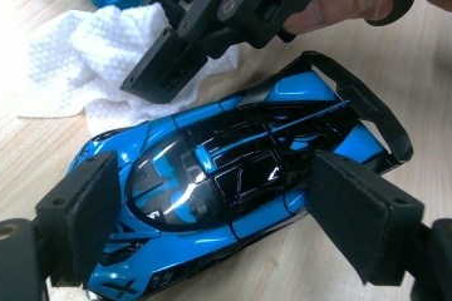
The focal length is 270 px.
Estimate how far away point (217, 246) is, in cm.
9.6
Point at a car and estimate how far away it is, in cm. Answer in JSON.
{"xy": [215, 161], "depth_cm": 10.4}
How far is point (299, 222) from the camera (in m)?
0.128
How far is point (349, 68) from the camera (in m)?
0.181
